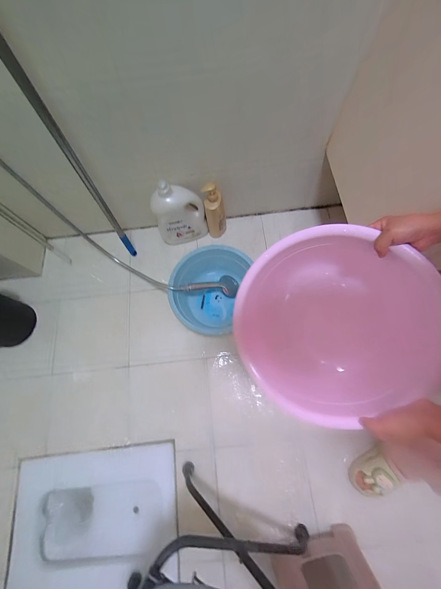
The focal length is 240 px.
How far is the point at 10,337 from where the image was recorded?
3.186 ft

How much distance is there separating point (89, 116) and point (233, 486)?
3.915 feet

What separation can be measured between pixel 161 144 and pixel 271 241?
25.29 inches

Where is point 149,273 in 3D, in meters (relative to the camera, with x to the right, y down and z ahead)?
(-0.351, -0.103, 1.185)

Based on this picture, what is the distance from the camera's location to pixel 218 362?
0.93 m

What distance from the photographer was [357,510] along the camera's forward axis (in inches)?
30.61

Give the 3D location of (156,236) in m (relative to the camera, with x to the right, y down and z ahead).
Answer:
(-0.308, -0.279, 1.155)

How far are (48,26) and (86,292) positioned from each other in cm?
81.2

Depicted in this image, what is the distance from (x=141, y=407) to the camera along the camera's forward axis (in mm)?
893

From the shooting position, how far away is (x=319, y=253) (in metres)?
0.61

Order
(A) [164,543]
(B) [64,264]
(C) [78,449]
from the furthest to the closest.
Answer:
(B) [64,264] → (C) [78,449] → (A) [164,543]

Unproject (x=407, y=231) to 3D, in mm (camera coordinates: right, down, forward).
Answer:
(309, -103, 397)

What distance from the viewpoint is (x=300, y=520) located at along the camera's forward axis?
0.76 metres

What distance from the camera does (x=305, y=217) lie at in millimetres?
1149

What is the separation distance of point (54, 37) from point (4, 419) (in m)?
1.16

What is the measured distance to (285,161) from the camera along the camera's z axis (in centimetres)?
89.2

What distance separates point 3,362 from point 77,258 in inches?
19.43

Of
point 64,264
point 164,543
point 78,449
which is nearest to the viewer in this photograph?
point 164,543

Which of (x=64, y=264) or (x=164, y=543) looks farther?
(x=64, y=264)

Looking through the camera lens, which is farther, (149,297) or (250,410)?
(149,297)

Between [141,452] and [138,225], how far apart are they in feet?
3.07

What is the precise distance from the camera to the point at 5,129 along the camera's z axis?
0.67 m

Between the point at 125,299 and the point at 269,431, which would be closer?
the point at 269,431
